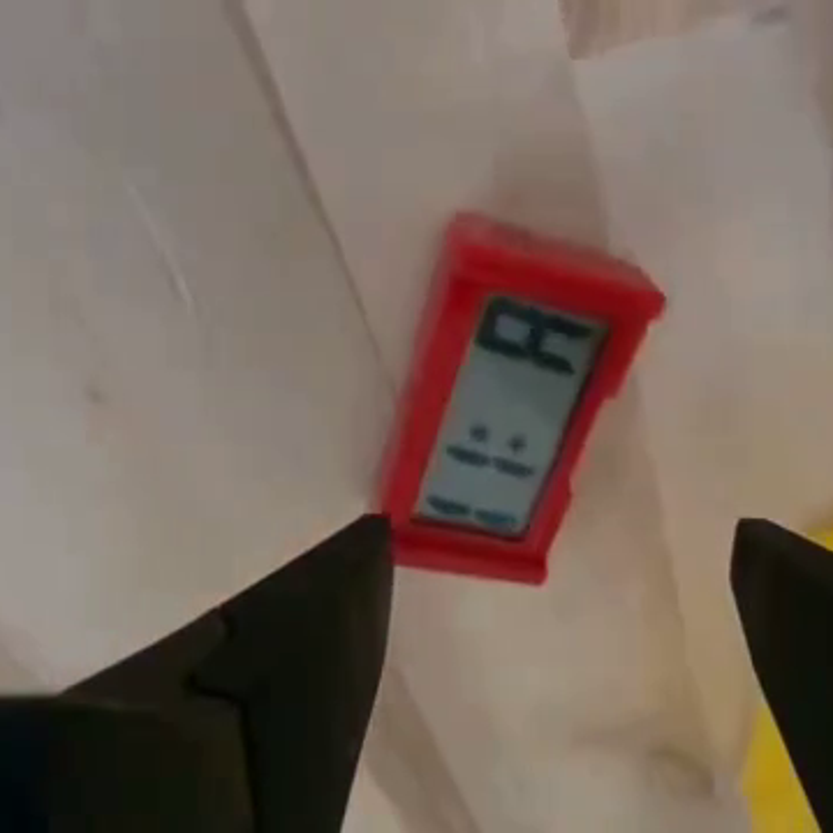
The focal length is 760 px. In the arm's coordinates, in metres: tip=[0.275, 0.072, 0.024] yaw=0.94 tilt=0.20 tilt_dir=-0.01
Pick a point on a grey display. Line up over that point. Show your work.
Grey display: pixel (535, 345)
Going straight down, the gripper lands at: (533, 443)
Offset right in the image: about 0.000 m
Offset up in the image: about 0.019 m
Image right, in the arm's axes = (cos(yaw), sin(yaw)) = (cos(0.94), sin(0.94)) = (0.590, 0.808)
Image up, in the arm's axes = (-sin(yaw), cos(yaw)) = (-0.808, 0.590)
Move = offset right * image right + offset up * image up = 0.000 * (0.590, 0.808) + 0.019 * (-0.808, 0.590) = (-0.015, 0.011) m
Target = tip + move = (0.275, 0.072) + (-0.015, 0.011) = (0.260, 0.083) m
Length of the move = sqrt((-0.015)^2 + 0.011^2) = 0.019 m
Lined up before moving (within 0.02 m)? 0.019 < 0.02, so yes
